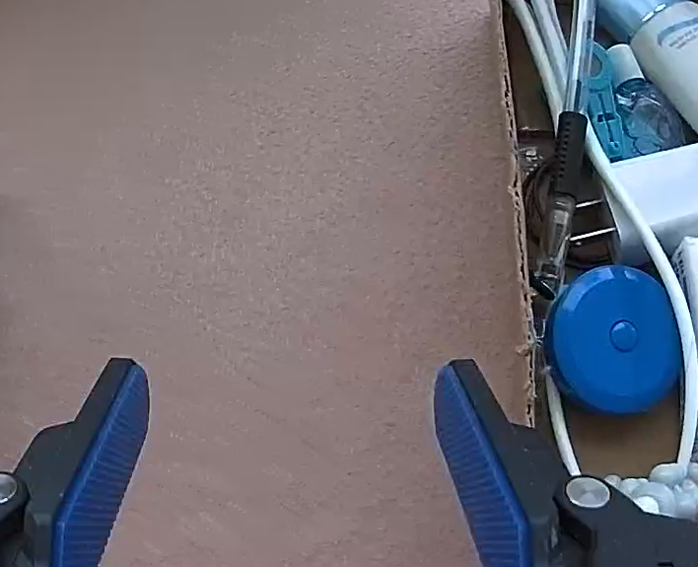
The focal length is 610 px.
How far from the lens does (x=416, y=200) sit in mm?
245

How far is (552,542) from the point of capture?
0.08 m

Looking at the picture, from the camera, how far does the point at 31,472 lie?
0.08 m

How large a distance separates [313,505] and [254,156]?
152 millimetres

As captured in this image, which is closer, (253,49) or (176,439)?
(176,439)

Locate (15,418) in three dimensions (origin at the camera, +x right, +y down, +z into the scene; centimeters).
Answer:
(-14.6, 6.4, 23.7)

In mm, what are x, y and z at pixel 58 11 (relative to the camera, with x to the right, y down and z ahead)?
(-193, -180, 344)

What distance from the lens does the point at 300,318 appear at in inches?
9.22

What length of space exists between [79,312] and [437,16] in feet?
0.73

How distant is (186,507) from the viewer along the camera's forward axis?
21.3 cm

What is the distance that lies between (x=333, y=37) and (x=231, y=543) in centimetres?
23.5

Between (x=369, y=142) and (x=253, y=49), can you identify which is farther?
(x=253, y=49)

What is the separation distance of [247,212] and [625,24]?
0.18m

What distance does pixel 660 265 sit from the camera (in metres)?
0.17

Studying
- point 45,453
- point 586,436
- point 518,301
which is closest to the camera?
point 45,453

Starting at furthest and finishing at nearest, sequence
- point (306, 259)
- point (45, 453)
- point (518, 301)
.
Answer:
point (306, 259)
point (518, 301)
point (45, 453)

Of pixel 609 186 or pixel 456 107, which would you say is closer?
pixel 609 186

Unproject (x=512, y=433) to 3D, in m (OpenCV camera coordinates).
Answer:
(0.028, 0.026, 0.099)

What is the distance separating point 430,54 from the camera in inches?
10.71

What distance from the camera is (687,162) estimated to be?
0.637ft

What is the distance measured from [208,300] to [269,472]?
0.07 metres

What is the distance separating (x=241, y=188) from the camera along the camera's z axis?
0.857ft

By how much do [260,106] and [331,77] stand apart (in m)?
0.04
